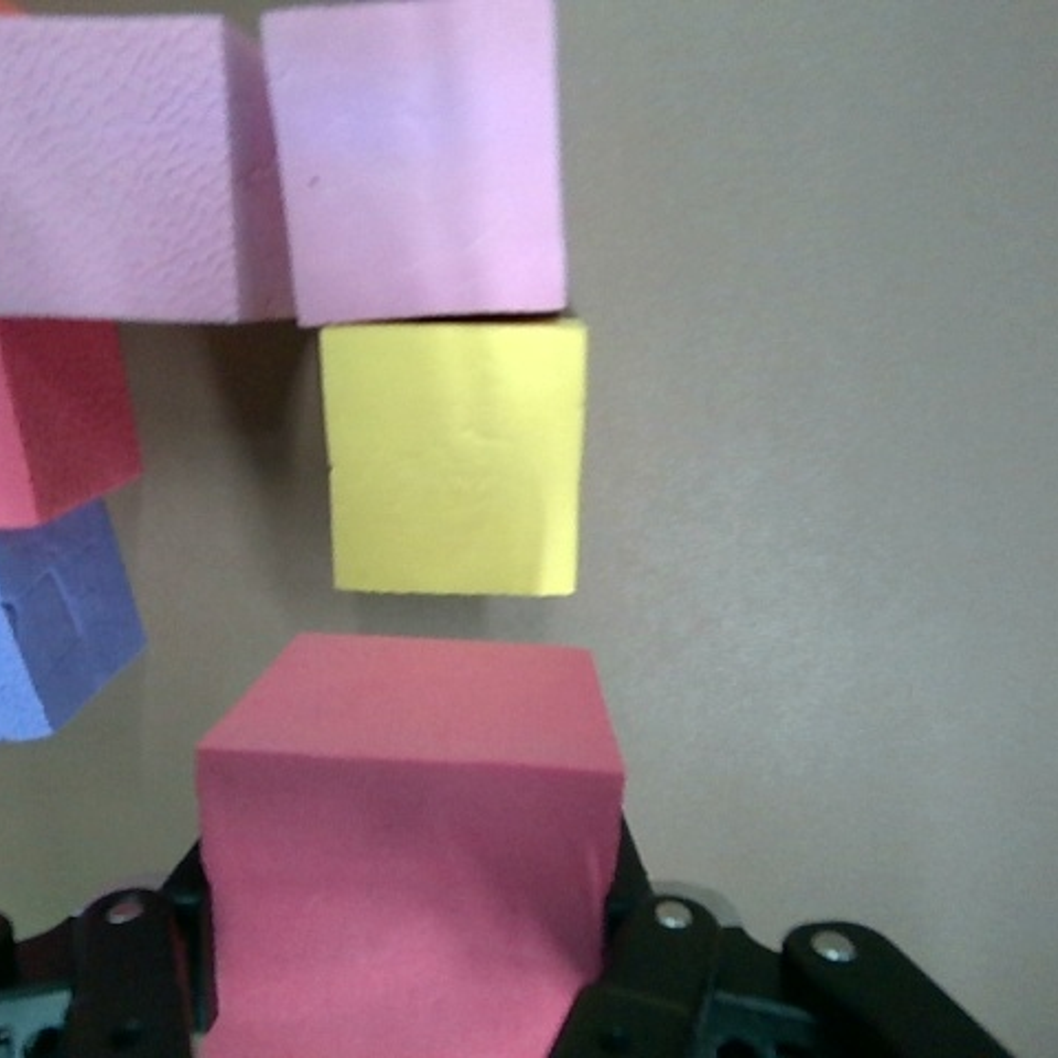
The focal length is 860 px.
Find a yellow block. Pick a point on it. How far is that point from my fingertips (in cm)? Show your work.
Where the fingertips would meet: at (425, 861), depth ≈ 16.4 cm
Yellow block: at (450, 457), depth ≈ 19.3 cm
Forward = object depth - fingertip depth = 19.3 - 16.4 = 2.9 cm
Right of the fingertips ≈ 0.4 cm
Down from the fingertips ≈ -8.1 cm
Total distance = sqrt(forward^2 + right^2 + down^2) = sqrt(2.9^2 + 0.4^2 + (-8.1)^2) = 8.6 cm
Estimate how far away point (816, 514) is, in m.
0.250
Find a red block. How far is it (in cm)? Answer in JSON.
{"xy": [411, 827], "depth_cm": 11.7}
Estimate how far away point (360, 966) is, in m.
0.121
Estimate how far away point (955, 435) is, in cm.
24.0
